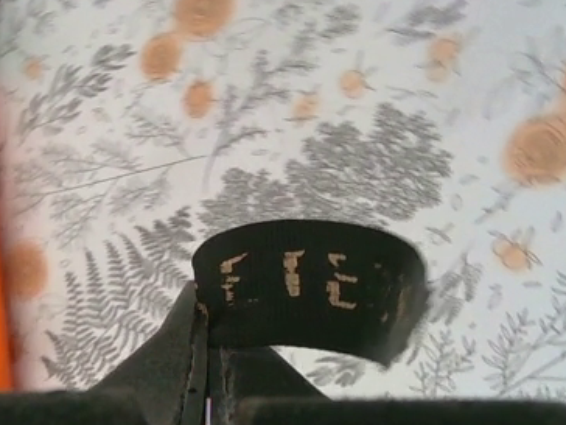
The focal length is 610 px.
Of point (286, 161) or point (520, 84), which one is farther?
point (286, 161)

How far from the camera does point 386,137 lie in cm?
32.3

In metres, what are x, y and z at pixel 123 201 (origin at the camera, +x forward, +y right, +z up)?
(0.382, -0.102, 0.007)

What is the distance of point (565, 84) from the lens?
0.965ft

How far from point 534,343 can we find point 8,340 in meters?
0.336

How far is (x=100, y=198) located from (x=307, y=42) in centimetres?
16.4

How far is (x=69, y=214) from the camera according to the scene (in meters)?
0.398

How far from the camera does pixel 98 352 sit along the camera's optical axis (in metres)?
0.388

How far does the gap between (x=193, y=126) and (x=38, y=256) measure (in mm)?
148

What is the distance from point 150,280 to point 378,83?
17.9 centimetres

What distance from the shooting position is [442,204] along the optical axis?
313mm

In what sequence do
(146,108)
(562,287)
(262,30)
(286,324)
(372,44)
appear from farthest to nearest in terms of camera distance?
1. (146,108)
2. (262,30)
3. (372,44)
4. (562,287)
5. (286,324)

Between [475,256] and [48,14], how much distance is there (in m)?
0.313

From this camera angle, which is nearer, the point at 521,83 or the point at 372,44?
the point at 521,83

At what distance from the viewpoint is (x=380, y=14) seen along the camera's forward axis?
32.5 centimetres

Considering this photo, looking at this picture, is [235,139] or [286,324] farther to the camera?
[235,139]

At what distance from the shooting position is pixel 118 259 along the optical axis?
1.257 feet

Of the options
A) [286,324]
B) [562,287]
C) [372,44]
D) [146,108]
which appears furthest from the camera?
[146,108]

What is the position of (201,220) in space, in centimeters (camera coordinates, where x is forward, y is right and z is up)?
(36.2, -4.9, -0.5)

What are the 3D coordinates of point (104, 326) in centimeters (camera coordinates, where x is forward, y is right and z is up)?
(38.7, -11.6, -7.4)

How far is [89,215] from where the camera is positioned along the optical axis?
0.392m

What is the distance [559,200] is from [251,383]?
24.8 cm

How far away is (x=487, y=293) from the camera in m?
0.305
